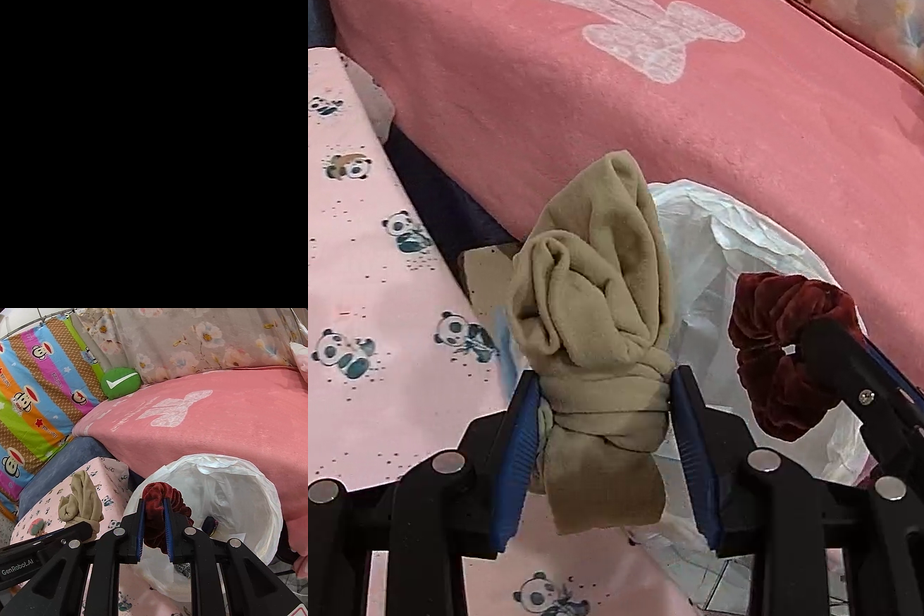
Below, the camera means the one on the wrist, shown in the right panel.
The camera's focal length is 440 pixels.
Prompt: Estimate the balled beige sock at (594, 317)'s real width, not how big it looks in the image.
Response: That'd be about 1.6 inches.

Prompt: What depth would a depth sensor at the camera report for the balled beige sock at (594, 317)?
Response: Estimated at 4.2 inches.

